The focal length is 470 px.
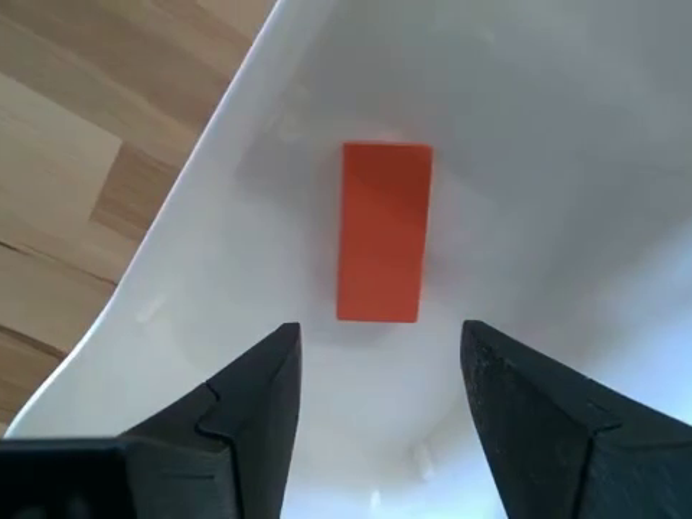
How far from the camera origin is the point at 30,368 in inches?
7.27

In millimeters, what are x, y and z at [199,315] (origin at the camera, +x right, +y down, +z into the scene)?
(-57, 22, 181)

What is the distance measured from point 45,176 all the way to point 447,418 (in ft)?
0.60

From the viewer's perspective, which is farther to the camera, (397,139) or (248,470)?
(397,139)

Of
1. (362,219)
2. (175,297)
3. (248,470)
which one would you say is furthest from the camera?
(175,297)

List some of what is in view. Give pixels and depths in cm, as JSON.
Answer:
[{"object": "white tray", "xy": [564, 189], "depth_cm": 17.0}, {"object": "red block", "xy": [384, 232], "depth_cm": 15.7}]

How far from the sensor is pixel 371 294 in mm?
163

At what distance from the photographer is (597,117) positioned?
0.16 m

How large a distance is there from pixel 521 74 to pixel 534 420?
0.13 metres

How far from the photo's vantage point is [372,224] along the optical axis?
0.16m

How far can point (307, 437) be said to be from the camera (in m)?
0.20

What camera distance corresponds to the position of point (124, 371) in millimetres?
187

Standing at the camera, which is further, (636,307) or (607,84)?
(636,307)

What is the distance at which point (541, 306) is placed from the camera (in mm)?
186

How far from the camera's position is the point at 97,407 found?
191mm

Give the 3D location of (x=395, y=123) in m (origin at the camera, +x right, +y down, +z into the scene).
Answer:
(0.017, -0.047, 0.163)

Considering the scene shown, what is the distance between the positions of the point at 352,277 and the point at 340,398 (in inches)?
2.43

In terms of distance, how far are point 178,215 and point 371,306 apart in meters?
0.08
